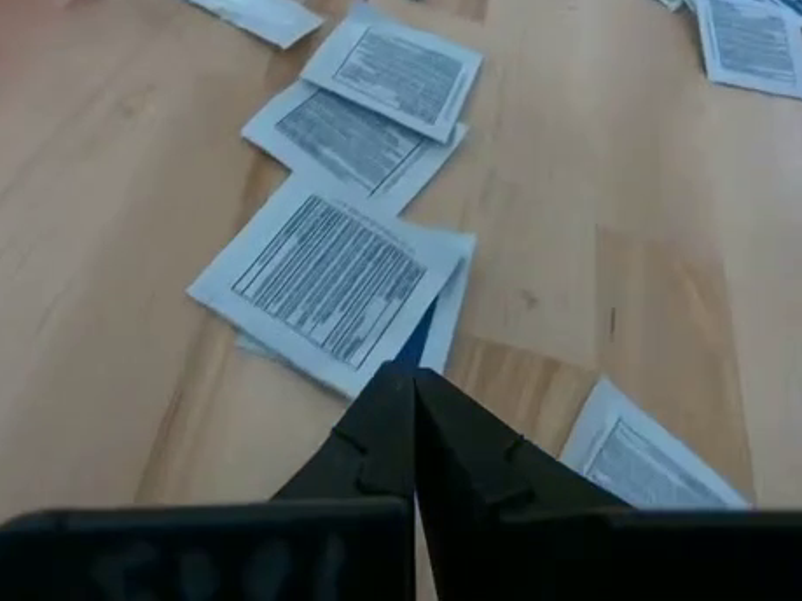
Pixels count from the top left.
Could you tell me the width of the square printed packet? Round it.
The square printed packet: about 5 cm.
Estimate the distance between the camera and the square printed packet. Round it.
14 cm or so.
